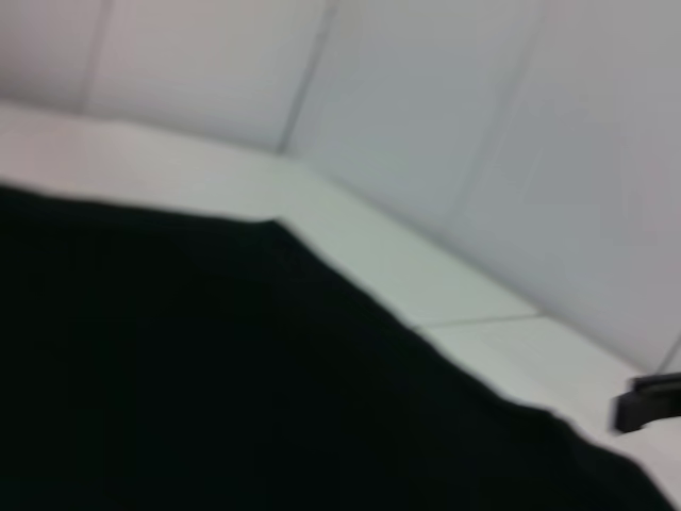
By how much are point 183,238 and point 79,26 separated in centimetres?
45.2

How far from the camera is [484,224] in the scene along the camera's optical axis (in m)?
1.05

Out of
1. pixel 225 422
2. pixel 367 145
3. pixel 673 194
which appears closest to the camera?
pixel 225 422

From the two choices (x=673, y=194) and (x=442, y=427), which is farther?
(x=673, y=194)

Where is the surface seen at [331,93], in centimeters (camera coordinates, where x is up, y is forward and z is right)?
(31.7, 123.6, -0.3)

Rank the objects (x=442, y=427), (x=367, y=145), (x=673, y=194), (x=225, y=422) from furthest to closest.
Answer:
(x=367, y=145) > (x=673, y=194) > (x=442, y=427) > (x=225, y=422)

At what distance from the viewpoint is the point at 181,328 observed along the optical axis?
1.555 feet

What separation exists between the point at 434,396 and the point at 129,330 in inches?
9.91

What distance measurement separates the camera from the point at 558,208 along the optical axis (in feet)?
3.19

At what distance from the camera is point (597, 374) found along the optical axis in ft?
2.52

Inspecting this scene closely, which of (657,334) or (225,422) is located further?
(657,334)

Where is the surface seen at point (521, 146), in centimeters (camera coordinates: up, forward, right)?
(17.5, 100.6, 29.2)

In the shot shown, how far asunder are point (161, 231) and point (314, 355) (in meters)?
0.21

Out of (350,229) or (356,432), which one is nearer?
(356,432)

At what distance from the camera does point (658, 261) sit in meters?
0.89

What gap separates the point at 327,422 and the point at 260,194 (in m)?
0.52

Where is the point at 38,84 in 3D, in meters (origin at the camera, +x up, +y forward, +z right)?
(0.242, 0.903, -0.406)

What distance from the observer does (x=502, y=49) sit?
3.340 feet

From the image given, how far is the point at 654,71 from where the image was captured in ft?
2.90

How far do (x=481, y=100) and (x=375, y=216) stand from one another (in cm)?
25.1

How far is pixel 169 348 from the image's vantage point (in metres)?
0.44

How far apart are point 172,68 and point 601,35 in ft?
2.10

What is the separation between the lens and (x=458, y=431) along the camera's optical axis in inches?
19.78
